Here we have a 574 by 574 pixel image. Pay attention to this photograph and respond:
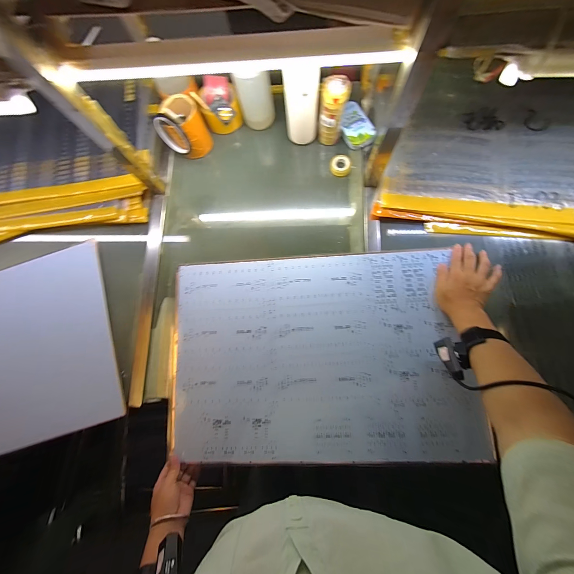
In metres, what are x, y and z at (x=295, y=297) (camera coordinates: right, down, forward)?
(0.018, 0.023, 0.561)

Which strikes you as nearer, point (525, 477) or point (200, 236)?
point (525, 477)

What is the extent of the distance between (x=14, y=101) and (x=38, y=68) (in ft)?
0.248

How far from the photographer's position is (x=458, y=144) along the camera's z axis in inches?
22.50

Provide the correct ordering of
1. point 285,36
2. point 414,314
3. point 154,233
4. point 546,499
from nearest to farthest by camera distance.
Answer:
point 546,499, point 285,36, point 414,314, point 154,233

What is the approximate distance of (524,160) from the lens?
56.2 centimetres

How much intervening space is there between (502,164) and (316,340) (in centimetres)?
56.1

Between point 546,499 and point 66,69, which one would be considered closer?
point 546,499

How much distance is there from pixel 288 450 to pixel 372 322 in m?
0.308

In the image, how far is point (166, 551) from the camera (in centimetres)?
37.0

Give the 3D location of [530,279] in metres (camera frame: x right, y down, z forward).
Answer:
(0.505, -0.016, 0.536)

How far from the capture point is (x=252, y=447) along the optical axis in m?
0.513

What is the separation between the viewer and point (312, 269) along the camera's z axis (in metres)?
0.570

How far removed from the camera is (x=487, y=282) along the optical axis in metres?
0.502

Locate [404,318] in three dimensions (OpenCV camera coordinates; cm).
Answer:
(24.4, 6.6, 53.7)

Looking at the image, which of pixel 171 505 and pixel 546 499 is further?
pixel 171 505

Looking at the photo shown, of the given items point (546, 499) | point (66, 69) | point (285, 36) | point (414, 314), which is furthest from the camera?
point (414, 314)

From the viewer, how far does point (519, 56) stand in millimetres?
309

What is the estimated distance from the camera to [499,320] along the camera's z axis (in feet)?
1.809

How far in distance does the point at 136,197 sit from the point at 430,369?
0.758 meters

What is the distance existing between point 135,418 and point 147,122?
105.1 cm

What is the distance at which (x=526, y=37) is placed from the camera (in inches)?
11.78

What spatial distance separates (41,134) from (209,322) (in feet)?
2.188
